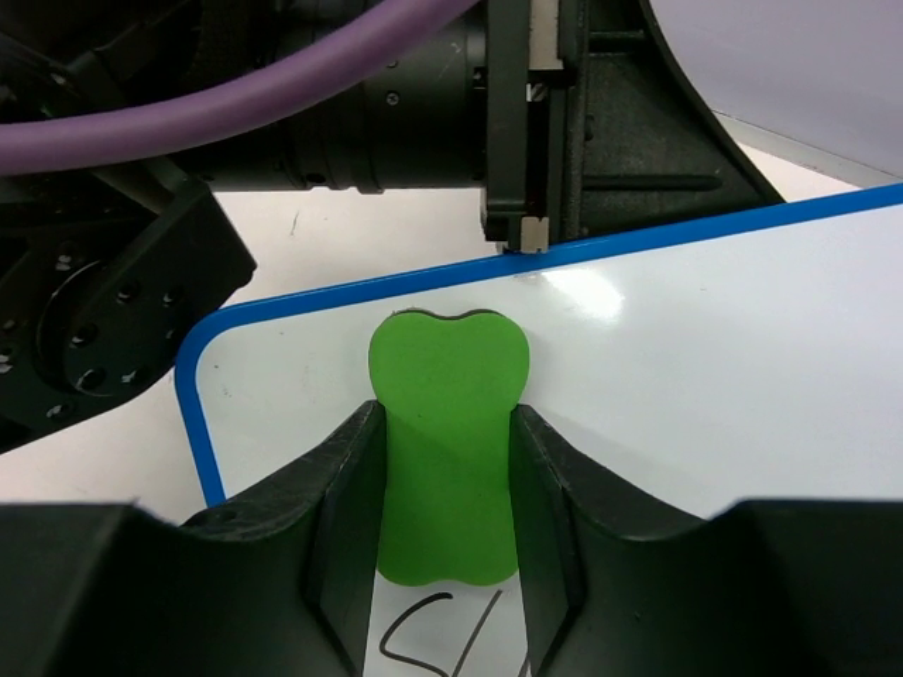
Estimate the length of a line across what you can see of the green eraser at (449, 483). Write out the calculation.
Actual size ≈ 6.5 cm
Endpoints: (449, 319), (449, 578)
Size in pixels = 578 - 319 = 259 px
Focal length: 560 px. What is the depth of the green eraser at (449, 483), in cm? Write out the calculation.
Depth = focal length · actual size / size in pixels = 560 · 6.5 / 259 = 14.1 cm
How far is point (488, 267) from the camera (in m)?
0.148
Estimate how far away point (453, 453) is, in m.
0.137
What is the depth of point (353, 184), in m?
0.161
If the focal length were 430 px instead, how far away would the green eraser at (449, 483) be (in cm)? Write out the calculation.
Depth = focal length · actual size / size in pixels = 430 · 6.5 / 259 = 10.8 cm
